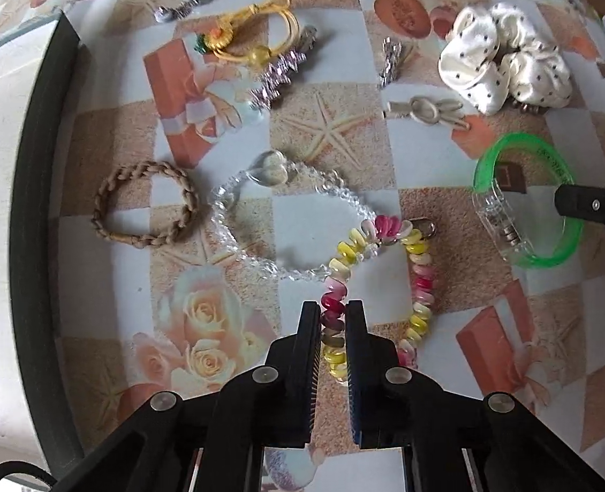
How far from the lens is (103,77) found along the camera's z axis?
0.17m

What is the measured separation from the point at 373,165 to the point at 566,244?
12.9 centimetres

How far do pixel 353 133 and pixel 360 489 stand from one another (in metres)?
0.19

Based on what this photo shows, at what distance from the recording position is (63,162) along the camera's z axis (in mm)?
157

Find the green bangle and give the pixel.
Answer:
[528, 203]

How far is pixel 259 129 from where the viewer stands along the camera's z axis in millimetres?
164

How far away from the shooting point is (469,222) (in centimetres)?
16.1

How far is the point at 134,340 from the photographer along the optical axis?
14.6 cm

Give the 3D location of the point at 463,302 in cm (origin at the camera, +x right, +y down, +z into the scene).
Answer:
(8.3, 3.0, 15.5)

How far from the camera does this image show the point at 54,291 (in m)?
0.15

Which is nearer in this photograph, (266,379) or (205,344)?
(266,379)

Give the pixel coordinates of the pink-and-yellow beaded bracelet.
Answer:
(417,273)

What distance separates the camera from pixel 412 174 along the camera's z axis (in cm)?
16.3

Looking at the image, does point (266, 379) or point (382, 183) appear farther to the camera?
point (382, 183)

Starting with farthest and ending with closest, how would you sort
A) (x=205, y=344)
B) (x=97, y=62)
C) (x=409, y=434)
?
(x=97, y=62) > (x=205, y=344) > (x=409, y=434)

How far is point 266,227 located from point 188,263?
42mm

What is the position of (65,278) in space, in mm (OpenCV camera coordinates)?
(-131, 20, 148)

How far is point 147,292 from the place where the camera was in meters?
0.15

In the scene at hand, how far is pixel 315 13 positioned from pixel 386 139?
10.4 cm
